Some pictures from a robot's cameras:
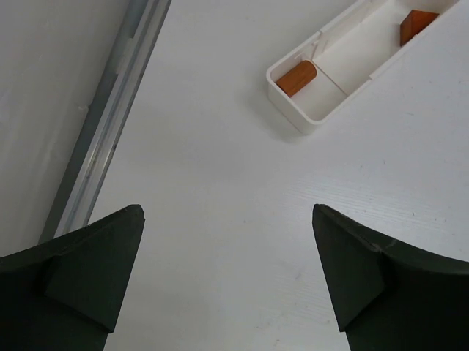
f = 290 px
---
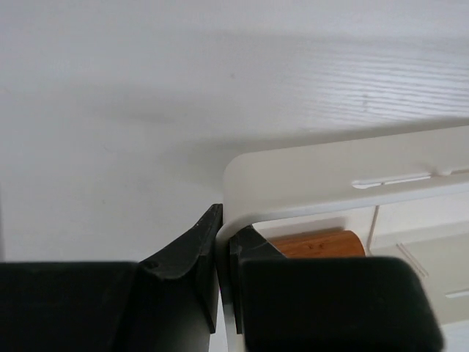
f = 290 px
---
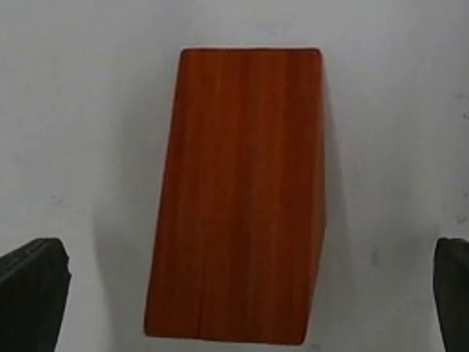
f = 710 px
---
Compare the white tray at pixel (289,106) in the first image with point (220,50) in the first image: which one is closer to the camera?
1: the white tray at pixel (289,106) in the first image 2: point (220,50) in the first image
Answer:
1: the white tray at pixel (289,106) in the first image
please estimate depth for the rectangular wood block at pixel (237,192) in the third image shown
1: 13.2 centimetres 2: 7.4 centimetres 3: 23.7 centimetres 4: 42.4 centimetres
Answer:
1: 13.2 centimetres
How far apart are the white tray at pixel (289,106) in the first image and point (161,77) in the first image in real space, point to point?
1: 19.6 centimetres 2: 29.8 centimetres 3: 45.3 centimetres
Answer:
1: 19.6 centimetres
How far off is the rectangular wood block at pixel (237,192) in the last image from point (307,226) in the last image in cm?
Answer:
1.5 centimetres
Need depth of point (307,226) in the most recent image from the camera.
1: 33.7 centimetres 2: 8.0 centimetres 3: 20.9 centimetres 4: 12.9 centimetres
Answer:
4: 12.9 centimetres
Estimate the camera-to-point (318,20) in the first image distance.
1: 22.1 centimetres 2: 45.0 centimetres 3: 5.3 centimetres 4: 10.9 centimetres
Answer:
2: 45.0 centimetres
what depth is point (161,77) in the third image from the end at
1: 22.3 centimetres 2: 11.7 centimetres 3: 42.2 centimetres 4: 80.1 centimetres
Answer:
3: 42.2 centimetres
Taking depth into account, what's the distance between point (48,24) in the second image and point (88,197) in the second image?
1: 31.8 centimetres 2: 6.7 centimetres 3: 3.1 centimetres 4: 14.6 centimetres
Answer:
4: 14.6 centimetres
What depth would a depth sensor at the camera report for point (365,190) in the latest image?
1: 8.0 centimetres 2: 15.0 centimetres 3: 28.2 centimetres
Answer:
2: 15.0 centimetres
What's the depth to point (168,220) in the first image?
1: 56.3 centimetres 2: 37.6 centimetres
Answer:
2: 37.6 centimetres
